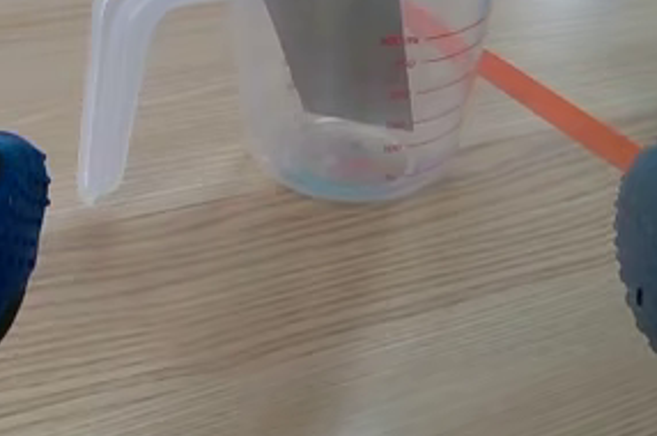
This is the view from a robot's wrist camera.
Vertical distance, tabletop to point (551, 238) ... 0 centimeters.
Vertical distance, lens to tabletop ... 17 centimeters.
